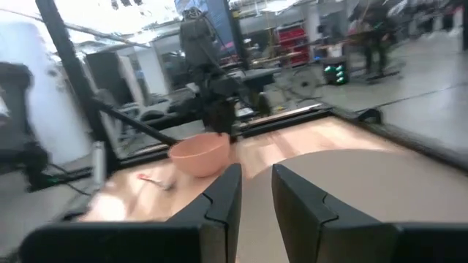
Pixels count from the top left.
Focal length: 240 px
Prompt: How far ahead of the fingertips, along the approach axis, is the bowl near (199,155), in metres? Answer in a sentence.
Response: Depth-wise, along the approach, the bowl near (199,155) lies in front of the fingers by 0.381 metres.

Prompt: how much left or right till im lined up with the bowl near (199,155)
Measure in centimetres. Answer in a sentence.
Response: The lateral shift required before the jaws line up with the bowl near (199,155) is 8.9 centimetres left.

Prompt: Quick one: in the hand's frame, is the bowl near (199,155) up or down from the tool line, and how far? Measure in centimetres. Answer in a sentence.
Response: The up/down move of the end effector in its own frame that lines it up with the bowl near (199,155) is 17.7 centimetres down.

